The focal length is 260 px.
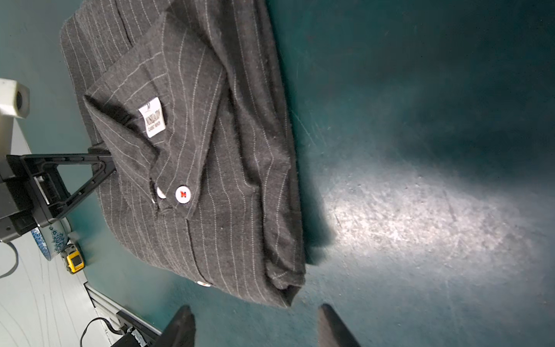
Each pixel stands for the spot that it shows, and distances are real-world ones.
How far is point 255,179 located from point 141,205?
15.4 centimetres

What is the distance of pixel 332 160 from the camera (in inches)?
6.07

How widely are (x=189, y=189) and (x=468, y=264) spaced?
16.7 cm

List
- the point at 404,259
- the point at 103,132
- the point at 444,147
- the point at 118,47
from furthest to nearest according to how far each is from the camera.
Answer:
1. the point at 103,132
2. the point at 118,47
3. the point at 404,259
4. the point at 444,147

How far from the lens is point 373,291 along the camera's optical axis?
6.60 inches

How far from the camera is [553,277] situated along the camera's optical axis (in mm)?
119

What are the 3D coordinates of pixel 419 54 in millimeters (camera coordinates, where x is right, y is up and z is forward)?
(59, 48, 118)

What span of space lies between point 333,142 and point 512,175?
74mm

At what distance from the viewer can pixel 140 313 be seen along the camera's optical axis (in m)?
0.46

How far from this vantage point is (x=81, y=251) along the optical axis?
564 mm

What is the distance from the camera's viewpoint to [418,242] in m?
0.14

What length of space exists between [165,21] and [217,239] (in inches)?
5.48

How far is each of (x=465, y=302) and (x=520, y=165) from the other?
0.227 feet

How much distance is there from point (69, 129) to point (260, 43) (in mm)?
393

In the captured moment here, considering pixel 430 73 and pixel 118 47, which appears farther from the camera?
pixel 118 47

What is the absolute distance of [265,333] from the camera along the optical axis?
0.25 meters

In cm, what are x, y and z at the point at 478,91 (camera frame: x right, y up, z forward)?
(7.8, 3.0, 11.2)

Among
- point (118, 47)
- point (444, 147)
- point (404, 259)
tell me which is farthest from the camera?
point (118, 47)

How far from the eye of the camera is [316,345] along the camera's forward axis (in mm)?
76

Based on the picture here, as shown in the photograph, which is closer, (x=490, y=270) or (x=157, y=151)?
(x=490, y=270)

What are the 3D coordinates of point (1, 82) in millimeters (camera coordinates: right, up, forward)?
(-266, 82, 220)

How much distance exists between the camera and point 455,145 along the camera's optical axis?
122mm
